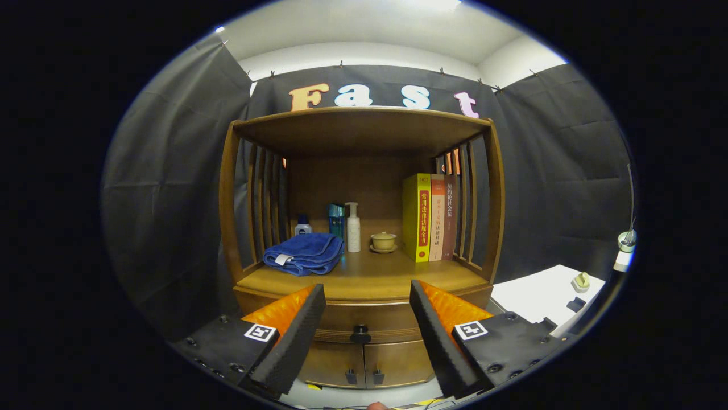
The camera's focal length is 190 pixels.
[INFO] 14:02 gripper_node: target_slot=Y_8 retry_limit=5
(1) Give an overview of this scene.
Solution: A wooden cabinet with an open shelf stands in front of black curtains, with large colourful letters along its top. The shelf holds a folded cloth, some bottles, a small lidded pot and a few upright books. Two dark gripper jaws with orange parts reach in from the bottom of the view.
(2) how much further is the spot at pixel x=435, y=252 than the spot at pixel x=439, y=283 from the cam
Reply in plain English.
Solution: Subtracting the depth of the spot at pixel x=439, y=283 from that of the spot at pixel x=435, y=252 gives 0.150 metres.
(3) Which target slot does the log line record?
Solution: Y_8
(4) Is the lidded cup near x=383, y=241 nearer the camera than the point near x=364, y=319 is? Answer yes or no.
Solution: No.
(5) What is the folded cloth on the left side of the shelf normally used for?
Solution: It is normally used for drying or wiping things.
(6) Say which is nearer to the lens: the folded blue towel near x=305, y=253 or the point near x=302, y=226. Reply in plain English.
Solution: Measured from the camera, the closer of the folded blue towel near x=305, y=253 and the point near x=302, y=226 is the folded blue towel.
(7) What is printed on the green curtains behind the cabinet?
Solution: The curtains behind the cabinet are black, not green, and they look plain.
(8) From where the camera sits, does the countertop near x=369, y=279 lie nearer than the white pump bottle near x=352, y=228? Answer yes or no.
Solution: Yes.
